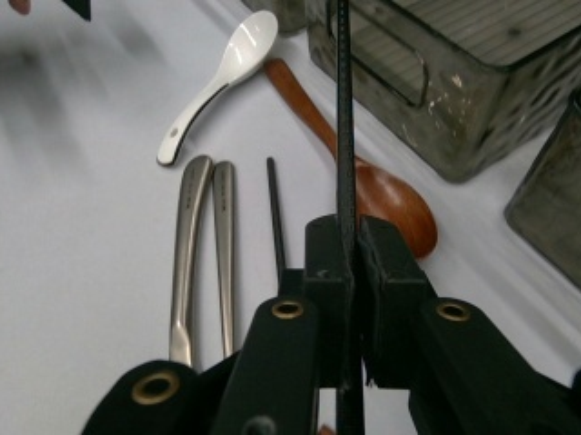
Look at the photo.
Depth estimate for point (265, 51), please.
267 mm
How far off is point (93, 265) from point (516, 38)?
309 mm
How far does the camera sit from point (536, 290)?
176 mm
